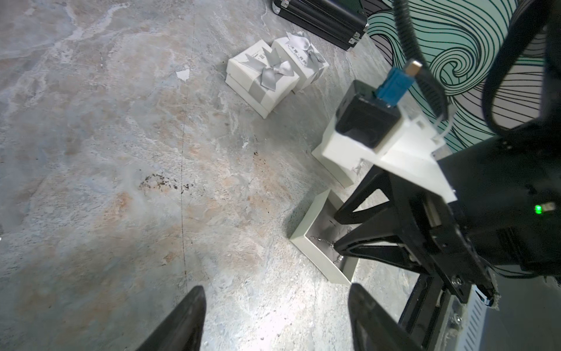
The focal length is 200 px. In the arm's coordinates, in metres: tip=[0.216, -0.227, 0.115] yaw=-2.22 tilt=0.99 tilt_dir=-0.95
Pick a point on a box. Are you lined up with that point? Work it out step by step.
Box: pixel (242, 77)
Going straight down, the gripper lands at: (229, 286)
Error right in the image ≈ -0.012 m, ignoring height (the point only appears right of the landing spot because of the viewpoint)
Error up in the image ≈ 0.222 m
Image right, in the arm's axes = (cos(yaw), sin(yaw)) = (cos(-2.22), sin(-2.22)) = (-0.605, -0.797)
Image up, in the arm's axes = (-sin(yaw), cos(yaw)) = (0.797, -0.605)
Move = error right * image right + error up * image up = -0.012 * (-0.605, -0.797) + 0.222 * (0.797, -0.605) = (0.184, -0.125) m
New position = tip + move = (0.216, -0.227) + (0.184, -0.125) = (0.400, -0.352) m
Length of the move = sqrt(0.184^2 + (-0.125)^2) = 0.222 m
Lined up (within 0.02 m)? 0.222 >= 0.02, so no
